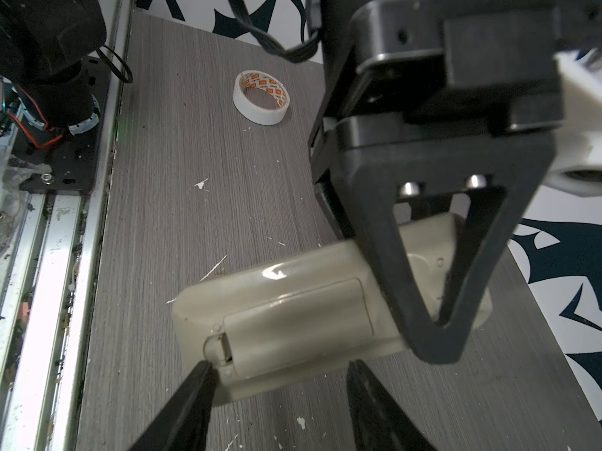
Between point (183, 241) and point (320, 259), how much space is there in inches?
9.11

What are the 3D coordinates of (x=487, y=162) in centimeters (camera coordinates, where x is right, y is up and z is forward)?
(5.7, 1.8, 8.2)

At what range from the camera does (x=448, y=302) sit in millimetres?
99

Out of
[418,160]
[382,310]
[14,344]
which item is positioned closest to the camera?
[418,160]

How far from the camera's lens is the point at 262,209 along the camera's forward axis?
1.137 ft

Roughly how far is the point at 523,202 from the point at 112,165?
1.200 feet

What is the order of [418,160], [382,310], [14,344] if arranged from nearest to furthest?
[418,160] → [382,310] → [14,344]

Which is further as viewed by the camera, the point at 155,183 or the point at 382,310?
the point at 155,183

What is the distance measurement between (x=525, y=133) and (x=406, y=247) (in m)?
0.049

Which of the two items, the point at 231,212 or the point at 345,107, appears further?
the point at 231,212

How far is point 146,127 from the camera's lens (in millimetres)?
328

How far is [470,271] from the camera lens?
3.71 inches

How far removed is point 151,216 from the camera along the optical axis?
281 mm

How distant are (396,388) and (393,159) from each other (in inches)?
12.92

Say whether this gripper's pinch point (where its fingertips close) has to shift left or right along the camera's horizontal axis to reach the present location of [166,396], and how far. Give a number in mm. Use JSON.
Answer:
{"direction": "left", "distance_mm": 115}

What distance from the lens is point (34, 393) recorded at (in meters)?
0.184

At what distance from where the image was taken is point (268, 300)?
9.8 centimetres

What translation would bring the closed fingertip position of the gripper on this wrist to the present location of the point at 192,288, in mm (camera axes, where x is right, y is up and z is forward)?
(-37, 27, 9)

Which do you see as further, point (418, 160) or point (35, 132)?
point (35, 132)

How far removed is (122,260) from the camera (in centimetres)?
25.1

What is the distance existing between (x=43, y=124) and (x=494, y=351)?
66.4 cm

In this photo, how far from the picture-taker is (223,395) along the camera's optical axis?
98 mm

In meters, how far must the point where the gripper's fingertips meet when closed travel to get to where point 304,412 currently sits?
0.214

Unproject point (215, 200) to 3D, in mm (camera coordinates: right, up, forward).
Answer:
(-114, 31, 324)

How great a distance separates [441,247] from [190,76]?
445 mm

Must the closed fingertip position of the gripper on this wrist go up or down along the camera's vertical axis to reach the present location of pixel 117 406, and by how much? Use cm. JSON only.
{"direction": "down", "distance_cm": 9.3}

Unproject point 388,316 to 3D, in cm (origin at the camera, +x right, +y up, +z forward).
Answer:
(3.4, -3.4, 10.3)
